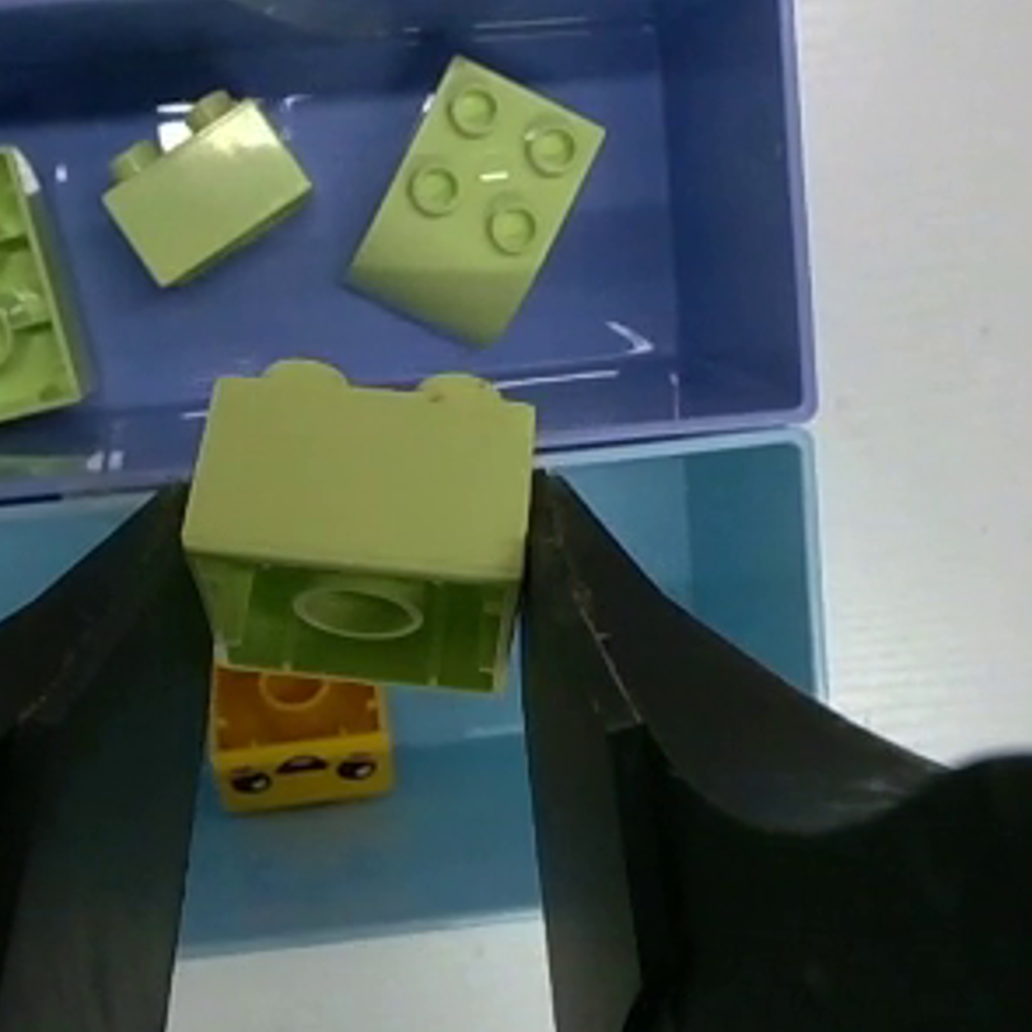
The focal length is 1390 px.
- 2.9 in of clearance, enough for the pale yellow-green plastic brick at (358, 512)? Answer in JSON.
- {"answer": true}
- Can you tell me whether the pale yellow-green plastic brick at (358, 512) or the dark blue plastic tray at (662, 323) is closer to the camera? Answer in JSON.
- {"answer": "pale yellow-green plastic brick"}
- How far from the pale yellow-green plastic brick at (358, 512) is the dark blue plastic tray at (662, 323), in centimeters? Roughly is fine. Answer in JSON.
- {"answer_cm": 16}
